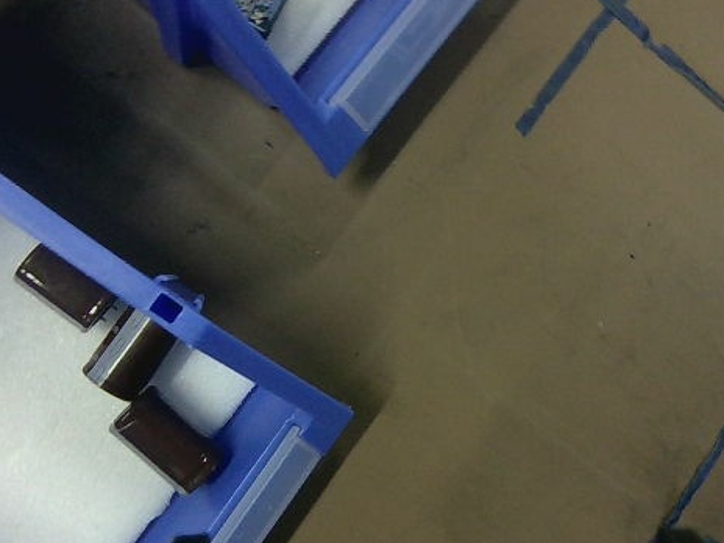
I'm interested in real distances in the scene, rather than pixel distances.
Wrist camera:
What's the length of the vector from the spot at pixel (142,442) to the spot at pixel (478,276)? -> Approx. 21.4 centimeters.
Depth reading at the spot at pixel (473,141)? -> Approx. 44.1 centimeters.
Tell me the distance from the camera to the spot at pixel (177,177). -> Approx. 41.0 centimeters.
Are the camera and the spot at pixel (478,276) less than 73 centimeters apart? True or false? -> True.
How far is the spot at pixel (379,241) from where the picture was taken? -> Approx. 43.1 centimeters.
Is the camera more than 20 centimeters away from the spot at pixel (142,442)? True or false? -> True.
